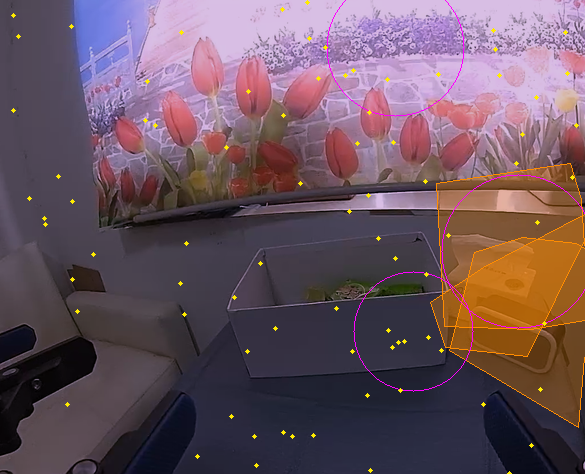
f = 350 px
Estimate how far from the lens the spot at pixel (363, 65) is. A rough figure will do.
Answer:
58 centimetres
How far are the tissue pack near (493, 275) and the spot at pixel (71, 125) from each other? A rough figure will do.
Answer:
124 centimetres
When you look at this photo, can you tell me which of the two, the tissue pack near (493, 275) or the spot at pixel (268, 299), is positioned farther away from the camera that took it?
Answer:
the spot at pixel (268, 299)
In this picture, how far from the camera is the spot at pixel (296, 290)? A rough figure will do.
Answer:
64 centimetres
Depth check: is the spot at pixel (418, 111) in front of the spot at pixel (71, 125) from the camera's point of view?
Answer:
yes
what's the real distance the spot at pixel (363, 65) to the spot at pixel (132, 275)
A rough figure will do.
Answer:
94 centimetres
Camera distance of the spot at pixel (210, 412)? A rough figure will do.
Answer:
43 centimetres
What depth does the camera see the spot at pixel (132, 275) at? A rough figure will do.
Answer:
109 centimetres
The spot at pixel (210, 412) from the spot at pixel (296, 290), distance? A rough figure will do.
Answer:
28 centimetres
